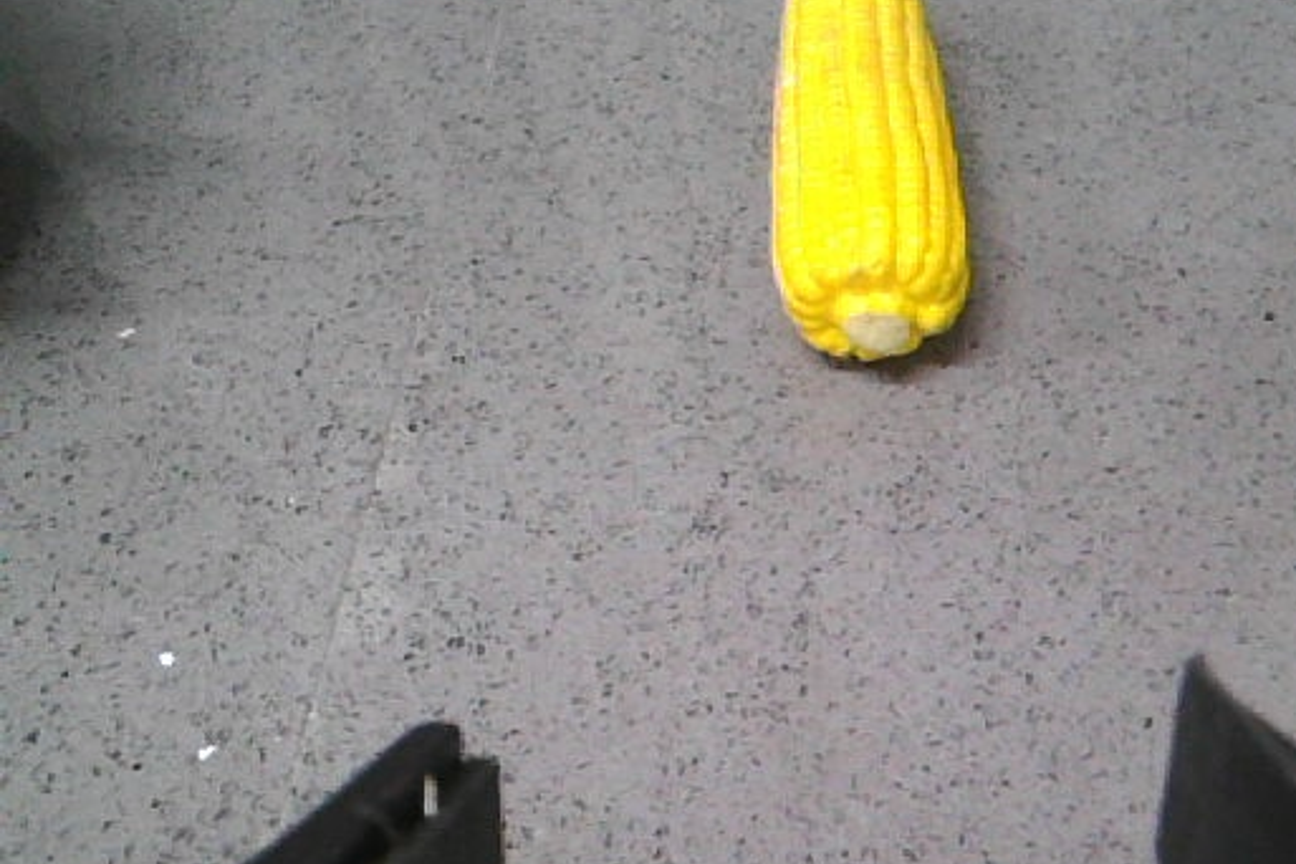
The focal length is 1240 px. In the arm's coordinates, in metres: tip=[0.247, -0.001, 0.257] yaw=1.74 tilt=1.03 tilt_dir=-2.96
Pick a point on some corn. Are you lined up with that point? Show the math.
Corn: pixel (865, 137)
Where the gripper would land if it went straight down: below the image
Gap right in the image ≈ 0.012 m
Gap up in the image ≈ 0.223 m
Image right, in the arm's axes = (cos(yaw), sin(yaw)) = (cos(1.74), sin(1.74)) = (-0.168, 0.986)
Image up, in the arm's axes = (-sin(yaw), cos(yaw)) = (-0.986, -0.168)
Move = gap right × image right + gap up × image up = 0.012 × (-0.168, 0.986) + 0.223 × (-0.986, -0.168) = (-0.222, -0.026) m
Goal = tip + move = (0.247, -0.001) + (-0.222, -0.026) = (0.025, -0.027) m
Distance to move = √((-0.222)² + (-0.026)²) = 0.224 m
Lined up (within 0.02 m)? 0.224 ≥ 0.02, so no
